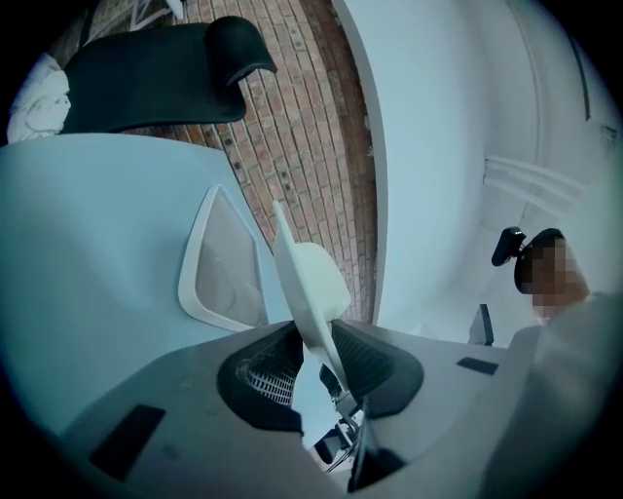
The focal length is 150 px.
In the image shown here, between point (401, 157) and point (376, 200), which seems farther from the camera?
point (376, 200)

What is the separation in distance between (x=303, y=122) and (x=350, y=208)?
51.0 cm

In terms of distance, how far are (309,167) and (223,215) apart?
497mm

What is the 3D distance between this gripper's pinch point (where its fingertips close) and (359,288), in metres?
1.26

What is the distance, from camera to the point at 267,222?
728 mm

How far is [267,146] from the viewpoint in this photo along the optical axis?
55.3cm

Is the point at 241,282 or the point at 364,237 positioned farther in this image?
the point at 364,237

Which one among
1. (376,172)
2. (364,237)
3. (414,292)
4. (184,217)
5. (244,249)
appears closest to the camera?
(184,217)

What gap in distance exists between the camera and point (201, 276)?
16.9cm

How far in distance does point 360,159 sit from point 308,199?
356 mm

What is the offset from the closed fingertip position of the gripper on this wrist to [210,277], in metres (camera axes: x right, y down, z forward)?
(-0.160, -0.011, 0.081)

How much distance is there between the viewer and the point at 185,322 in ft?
0.43

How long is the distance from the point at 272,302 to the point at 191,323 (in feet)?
1.25

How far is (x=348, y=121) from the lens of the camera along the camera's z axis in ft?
1.89

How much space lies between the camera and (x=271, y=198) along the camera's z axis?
0.67m

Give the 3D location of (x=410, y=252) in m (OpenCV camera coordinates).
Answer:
(0.742, 0.035, 1.013)

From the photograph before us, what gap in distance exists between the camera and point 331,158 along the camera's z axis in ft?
2.15

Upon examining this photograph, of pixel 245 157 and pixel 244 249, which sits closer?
pixel 244 249

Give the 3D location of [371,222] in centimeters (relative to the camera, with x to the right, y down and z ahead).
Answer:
(38.0, -16.9, 92.4)

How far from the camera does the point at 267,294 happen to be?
48.4 centimetres

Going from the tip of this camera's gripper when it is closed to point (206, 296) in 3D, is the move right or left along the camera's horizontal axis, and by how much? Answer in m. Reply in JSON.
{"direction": "left", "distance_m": 0.145}

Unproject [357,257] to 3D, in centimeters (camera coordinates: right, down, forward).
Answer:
(32.5, 6.9, 105.4)

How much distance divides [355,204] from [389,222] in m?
0.23

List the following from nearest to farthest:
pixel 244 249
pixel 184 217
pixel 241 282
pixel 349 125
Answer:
pixel 184 217 → pixel 241 282 → pixel 244 249 → pixel 349 125

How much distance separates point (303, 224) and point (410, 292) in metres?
1.40

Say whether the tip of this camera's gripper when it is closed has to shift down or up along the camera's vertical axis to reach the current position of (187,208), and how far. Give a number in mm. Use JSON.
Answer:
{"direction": "up", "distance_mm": 122}

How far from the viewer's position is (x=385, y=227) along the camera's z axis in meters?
0.82
